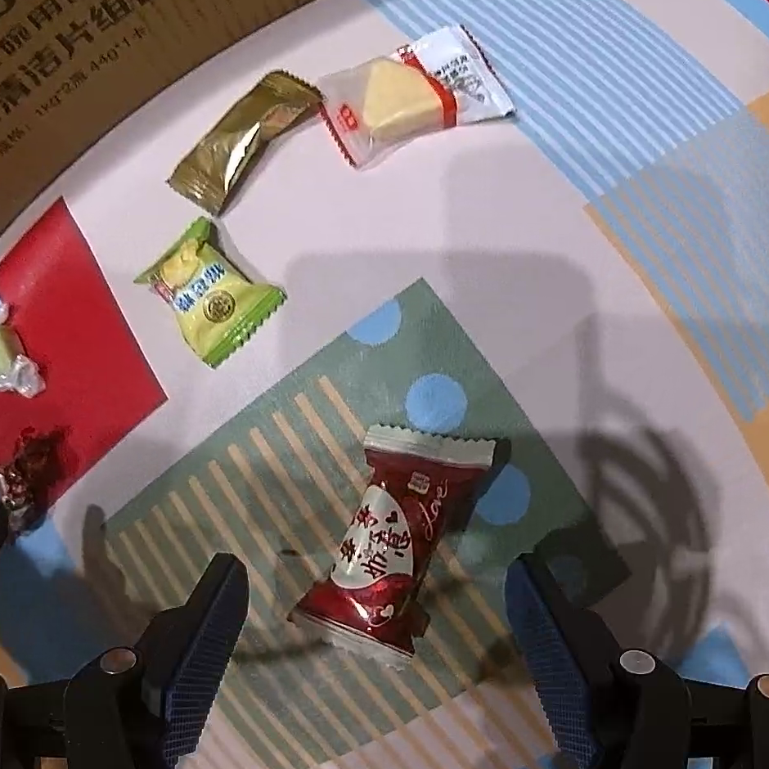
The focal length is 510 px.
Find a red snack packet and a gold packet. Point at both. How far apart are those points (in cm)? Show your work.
Red snack packet: pixel (366, 609), depth ≈ 12.2 cm
Gold packet: pixel (207, 177), depth ≈ 14.9 cm
Offset across the image ≈ 14.1 cm
Depth offset = 14.9 - 12.2 = 2.7 cm
Distance = √(offset across the image² + depth offset²) = √(14.1² + 2.7²) = 14.4 cm
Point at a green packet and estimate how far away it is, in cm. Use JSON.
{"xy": [216, 303], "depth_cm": 14.0}
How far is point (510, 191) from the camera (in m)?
0.141
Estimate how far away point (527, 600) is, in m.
0.103
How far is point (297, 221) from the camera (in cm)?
14.9
